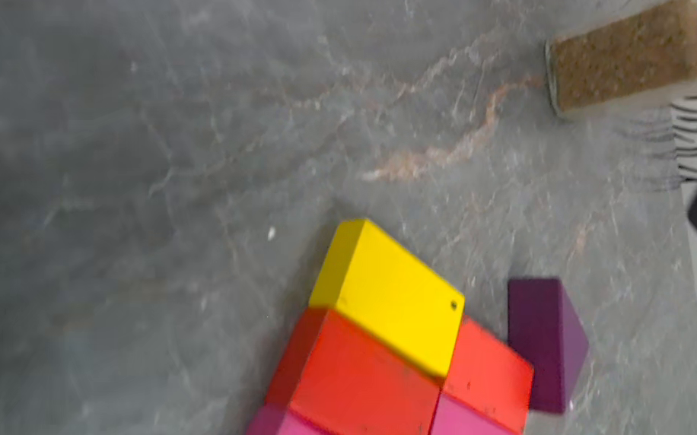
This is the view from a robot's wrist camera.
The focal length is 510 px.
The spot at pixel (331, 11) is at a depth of 0.191 m.
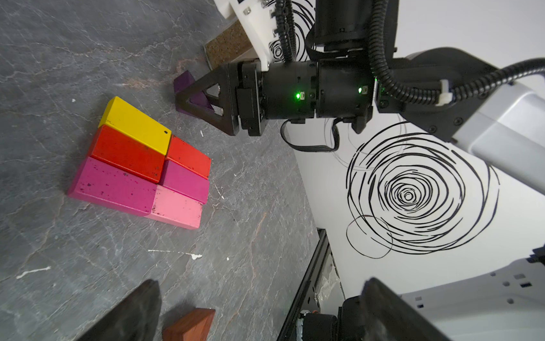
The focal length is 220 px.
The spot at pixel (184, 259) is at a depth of 0.232 m.
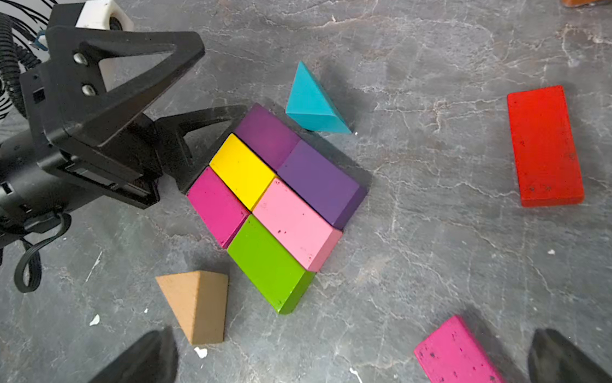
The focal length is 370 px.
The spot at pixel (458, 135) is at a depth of 0.221 m.
